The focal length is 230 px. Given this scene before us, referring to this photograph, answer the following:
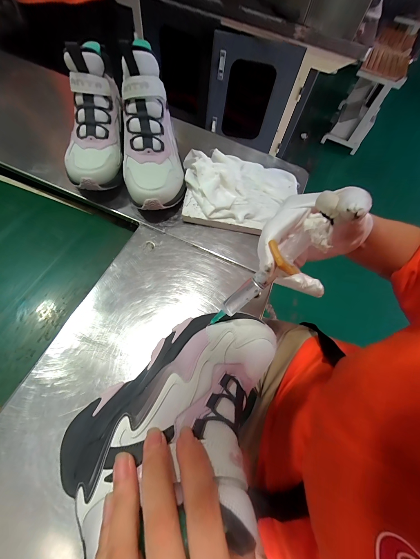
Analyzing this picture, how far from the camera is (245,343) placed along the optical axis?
0.770 ft

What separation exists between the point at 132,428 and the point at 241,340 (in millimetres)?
119

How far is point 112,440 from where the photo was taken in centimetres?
18.1

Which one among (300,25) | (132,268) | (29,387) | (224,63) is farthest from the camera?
(224,63)

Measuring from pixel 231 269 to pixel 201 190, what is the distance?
0.144 metres

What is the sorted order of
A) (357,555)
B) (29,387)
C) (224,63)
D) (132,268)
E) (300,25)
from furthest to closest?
1. (224,63)
2. (300,25)
3. (132,268)
4. (29,387)
5. (357,555)

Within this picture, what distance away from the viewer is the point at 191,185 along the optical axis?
1.294 ft

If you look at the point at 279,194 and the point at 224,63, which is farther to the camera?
the point at 224,63

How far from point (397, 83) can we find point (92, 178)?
2.094m

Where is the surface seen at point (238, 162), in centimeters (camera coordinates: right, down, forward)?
(5.4, -22.0, 43.5)

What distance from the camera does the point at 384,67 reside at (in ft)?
5.640

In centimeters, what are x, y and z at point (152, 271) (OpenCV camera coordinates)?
(-8.6, -1.1, 34.4)

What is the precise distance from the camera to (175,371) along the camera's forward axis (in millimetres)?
212

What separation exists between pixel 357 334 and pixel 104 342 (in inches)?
21.66

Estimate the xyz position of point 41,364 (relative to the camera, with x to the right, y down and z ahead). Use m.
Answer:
(-0.202, 0.102, 0.278)

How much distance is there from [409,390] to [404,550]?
0.103 m

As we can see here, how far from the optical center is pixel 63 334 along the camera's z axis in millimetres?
297

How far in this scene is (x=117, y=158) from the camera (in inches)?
14.86

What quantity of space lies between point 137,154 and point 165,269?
181 mm

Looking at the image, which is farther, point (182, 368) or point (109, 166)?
point (109, 166)

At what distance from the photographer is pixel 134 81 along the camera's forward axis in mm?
315

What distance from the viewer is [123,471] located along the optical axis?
152mm

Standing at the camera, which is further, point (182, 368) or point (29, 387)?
point (29, 387)
